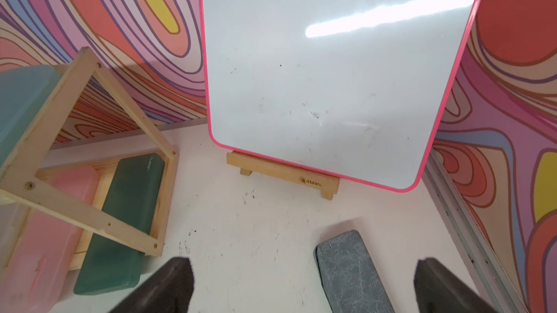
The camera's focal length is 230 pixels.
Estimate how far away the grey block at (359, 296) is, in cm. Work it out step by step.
True size ≈ 7.1 cm
Edges: (331, 309), (383, 286)
Size in the image = √((383 - 331)² + (309 - 286)²) = 57 px
Depth = focal length × true size / size in the image = 230 × 7.1 / 57 = 28.6 cm
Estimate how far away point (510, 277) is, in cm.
33.5
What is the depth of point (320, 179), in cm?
35.9
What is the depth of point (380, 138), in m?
0.325
